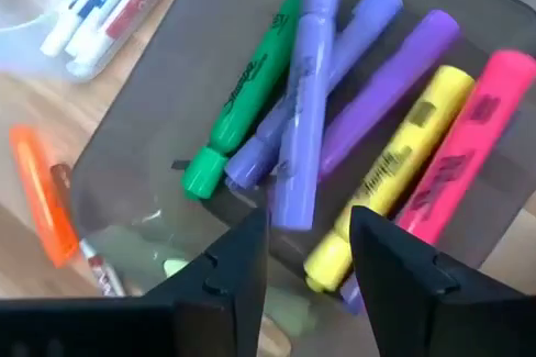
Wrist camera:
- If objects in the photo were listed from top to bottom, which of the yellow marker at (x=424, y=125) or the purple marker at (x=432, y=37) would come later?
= the yellow marker
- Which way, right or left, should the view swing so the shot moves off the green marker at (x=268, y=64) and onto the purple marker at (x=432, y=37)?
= right
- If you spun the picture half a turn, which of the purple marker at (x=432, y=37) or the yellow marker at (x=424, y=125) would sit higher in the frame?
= the yellow marker
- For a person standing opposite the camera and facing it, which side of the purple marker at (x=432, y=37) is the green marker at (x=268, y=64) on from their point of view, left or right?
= right
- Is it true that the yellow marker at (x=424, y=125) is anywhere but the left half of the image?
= yes
